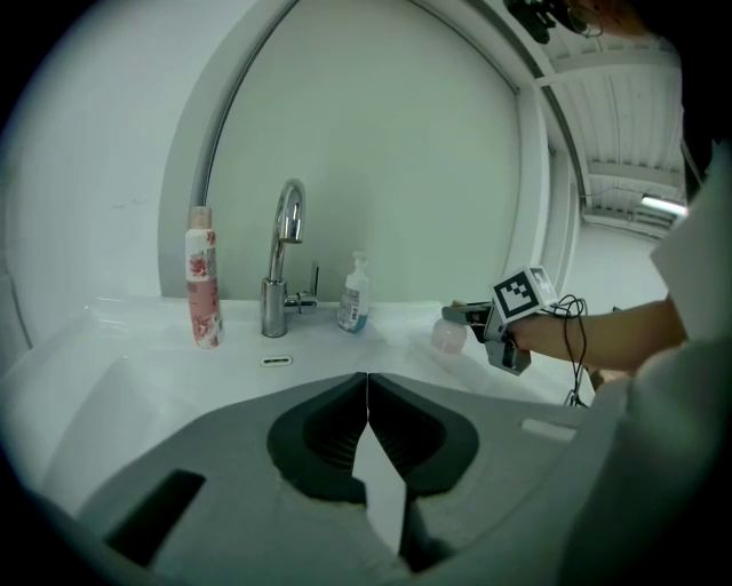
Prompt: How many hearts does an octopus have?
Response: An octopus has three hearts.

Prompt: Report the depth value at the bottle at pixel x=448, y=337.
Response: about 35.3 centimeters

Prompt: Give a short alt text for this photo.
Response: Gripper's view over a white bathroom sink

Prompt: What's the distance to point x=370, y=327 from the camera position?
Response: about 41.3 centimeters

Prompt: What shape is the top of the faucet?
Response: The top of the faucet is curved like an upside-down U.

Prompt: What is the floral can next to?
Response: The floral can is next to the chrome faucet, on its left.

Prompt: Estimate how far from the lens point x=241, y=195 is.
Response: about 36.5 centimeters

